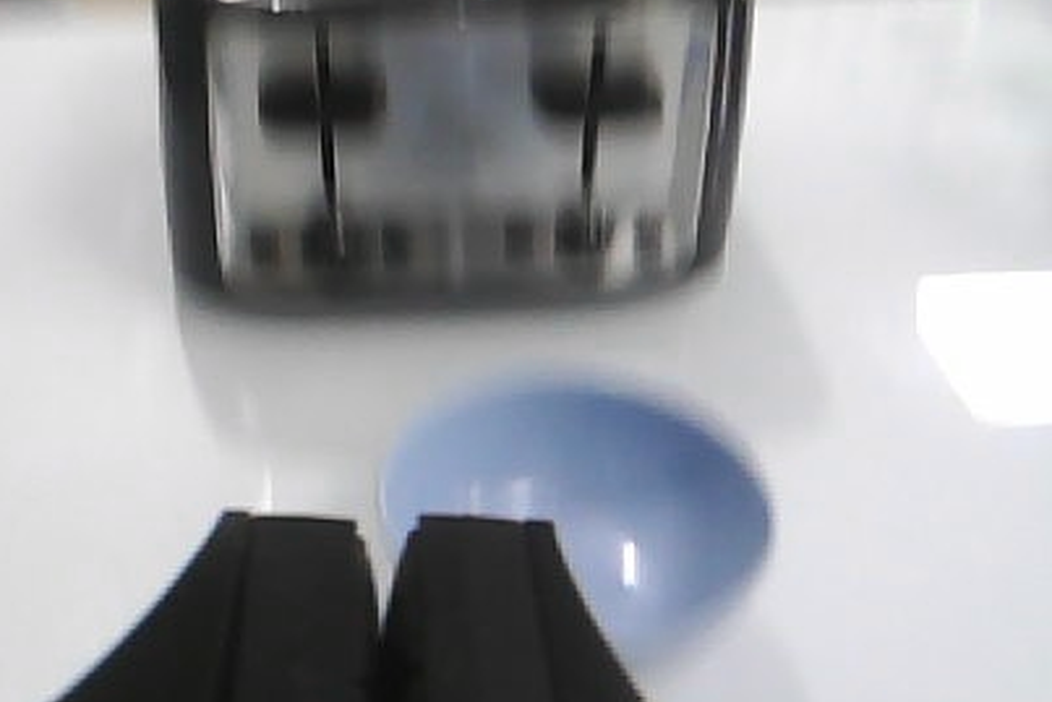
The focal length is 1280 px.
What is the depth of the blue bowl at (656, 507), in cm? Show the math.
Actual size ≈ 12.8 cm
Opposite edges: (417, 420), (742, 580)
Size in pixels = √((742 - 417)² + (580 - 420)²) = 362 px
Depth = focal length · actual size / size in pixels = 1280 · 12.8 / 362 = 45.3 cm
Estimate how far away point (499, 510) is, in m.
0.495
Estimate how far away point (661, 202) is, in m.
0.584
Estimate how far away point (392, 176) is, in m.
0.567
